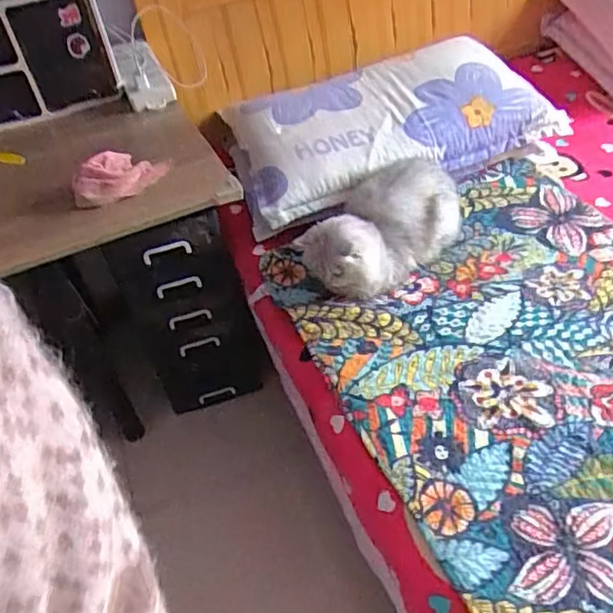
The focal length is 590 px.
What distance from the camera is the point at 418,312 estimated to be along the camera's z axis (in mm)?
1109

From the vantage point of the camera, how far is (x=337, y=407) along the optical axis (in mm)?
999

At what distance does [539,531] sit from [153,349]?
3.266 feet

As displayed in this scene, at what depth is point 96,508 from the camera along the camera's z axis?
0.238 metres

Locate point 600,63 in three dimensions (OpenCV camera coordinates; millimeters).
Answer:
(761, -630, 1535)

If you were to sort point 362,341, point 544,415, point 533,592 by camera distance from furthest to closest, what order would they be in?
point 362,341, point 544,415, point 533,592

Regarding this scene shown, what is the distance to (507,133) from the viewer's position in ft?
4.437

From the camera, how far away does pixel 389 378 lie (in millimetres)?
1015

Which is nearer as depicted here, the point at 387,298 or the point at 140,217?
the point at 140,217

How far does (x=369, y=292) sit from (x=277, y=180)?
30.1 centimetres

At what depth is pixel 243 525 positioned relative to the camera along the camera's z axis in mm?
1413

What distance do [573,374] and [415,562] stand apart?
0.412 metres

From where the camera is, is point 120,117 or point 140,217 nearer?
point 140,217

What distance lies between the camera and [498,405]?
95.4 centimetres

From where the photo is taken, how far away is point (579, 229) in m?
1.257

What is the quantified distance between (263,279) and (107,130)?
17.20 inches

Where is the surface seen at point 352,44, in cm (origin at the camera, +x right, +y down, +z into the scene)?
(10.8, -62.1, 140.2)

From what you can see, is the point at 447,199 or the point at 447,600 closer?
the point at 447,600

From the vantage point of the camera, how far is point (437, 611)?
30.51 inches

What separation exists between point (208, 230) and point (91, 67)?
1.271 feet

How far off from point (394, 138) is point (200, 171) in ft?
1.598

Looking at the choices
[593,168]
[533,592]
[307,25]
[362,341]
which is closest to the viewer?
[533,592]

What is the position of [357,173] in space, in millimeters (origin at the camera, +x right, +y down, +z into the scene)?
(105, -274, 1218)
